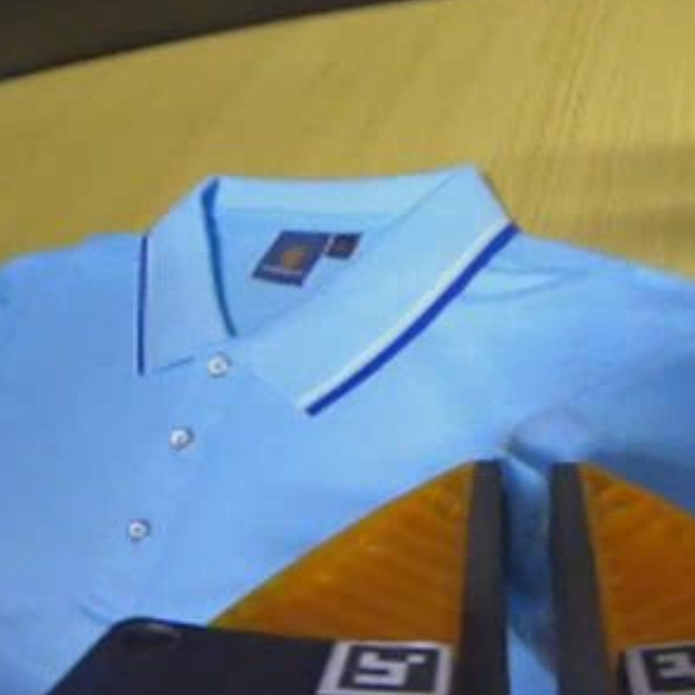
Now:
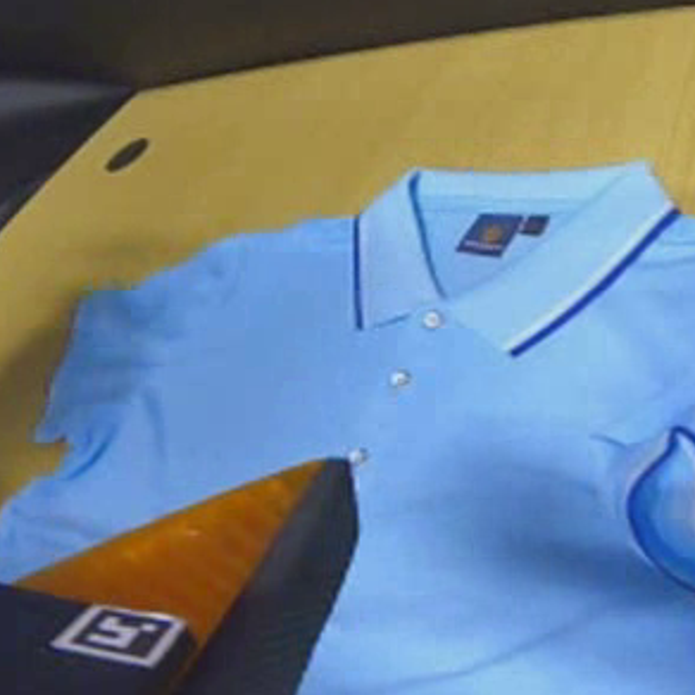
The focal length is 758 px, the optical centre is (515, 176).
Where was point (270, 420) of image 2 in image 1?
[52, 478]
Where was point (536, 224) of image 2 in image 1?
[345, 245]
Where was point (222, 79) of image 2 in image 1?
[42, 75]
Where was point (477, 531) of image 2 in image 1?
hidden
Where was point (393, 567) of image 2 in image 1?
hidden
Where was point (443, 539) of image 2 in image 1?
hidden
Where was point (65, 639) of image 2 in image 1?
on the gripper
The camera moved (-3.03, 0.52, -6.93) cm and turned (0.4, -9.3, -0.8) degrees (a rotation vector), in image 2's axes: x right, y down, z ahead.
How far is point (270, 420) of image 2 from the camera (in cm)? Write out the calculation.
In image 1: (52, 478)
Lens distortion: too large to triangulate
Depth by eye: about 35.4 cm
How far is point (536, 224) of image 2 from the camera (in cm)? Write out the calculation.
In image 1: (345, 245)
Lens distortion: too large to triangulate
Depth by eye: about 38.3 cm
